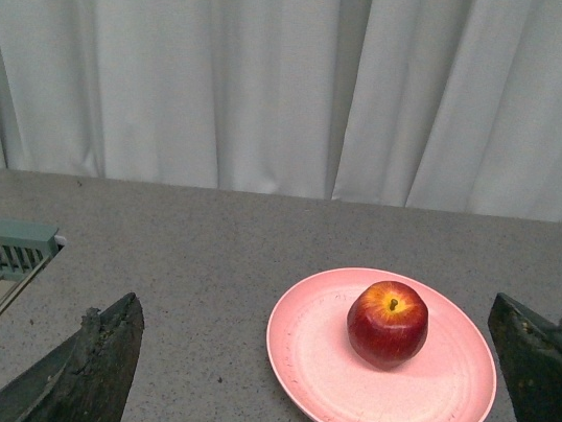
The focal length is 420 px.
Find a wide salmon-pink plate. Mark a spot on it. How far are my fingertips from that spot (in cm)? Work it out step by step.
Where the fingertips would meet: at (315, 306), depth ≈ 10.2 cm
Wide salmon-pink plate: at (421, 406), depth ≈ 39.1 cm
Forward = object depth - fingertip depth = 39.1 - 10.2 = 28.9 cm
Right of the fingertips ≈ 13.0 cm
Down from the fingertips ≈ 14.7 cm
Distance = √(forward² + right² + down²) = √(28.9² + 13.0² + 14.7²) = 34.9 cm
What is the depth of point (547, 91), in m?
0.596
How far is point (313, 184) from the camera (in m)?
0.714
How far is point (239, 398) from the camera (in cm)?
39.2
